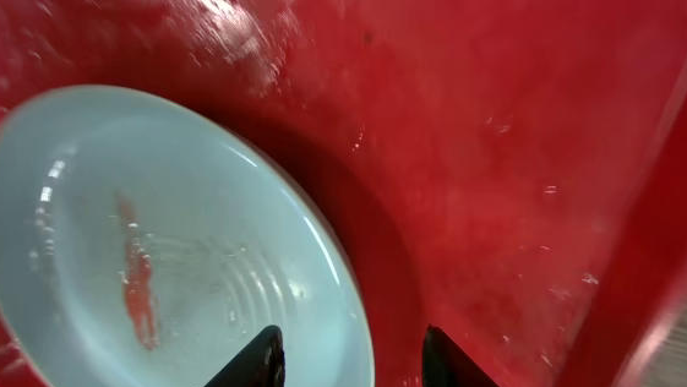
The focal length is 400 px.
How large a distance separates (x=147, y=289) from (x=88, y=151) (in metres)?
0.065

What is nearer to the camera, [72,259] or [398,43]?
[398,43]

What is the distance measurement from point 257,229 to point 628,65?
121 millimetres

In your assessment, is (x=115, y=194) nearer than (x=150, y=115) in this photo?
No

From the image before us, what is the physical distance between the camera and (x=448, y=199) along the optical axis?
0.124 m

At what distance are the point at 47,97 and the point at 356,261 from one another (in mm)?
120

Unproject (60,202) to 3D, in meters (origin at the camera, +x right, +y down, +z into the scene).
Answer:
(-0.123, 0.004, 0.174)

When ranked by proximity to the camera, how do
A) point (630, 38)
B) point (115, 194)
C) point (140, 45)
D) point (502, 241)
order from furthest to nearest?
point (115, 194) → point (140, 45) → point (502, 241) → point (630, 38)

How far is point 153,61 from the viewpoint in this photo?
0.143m

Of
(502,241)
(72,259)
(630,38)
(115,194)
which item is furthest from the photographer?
(72,259)

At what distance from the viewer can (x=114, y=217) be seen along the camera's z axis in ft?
0.554

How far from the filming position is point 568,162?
109 millimetres

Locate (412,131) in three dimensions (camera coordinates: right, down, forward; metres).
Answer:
(0.021, -0.019, 0.121)

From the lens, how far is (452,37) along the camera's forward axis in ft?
0.359

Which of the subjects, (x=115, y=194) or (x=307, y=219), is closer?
(x=307, y=219)

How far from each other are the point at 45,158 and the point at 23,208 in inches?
1.22

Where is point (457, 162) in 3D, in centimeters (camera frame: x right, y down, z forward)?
(3.5, -0.9, 12.0)

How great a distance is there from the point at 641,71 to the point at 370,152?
2.94 inches

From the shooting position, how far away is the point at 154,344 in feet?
0.622

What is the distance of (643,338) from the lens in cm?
11.7

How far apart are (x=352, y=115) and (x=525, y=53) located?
0.052m

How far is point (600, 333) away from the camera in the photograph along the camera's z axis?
121mm

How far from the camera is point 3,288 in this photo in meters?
0.187
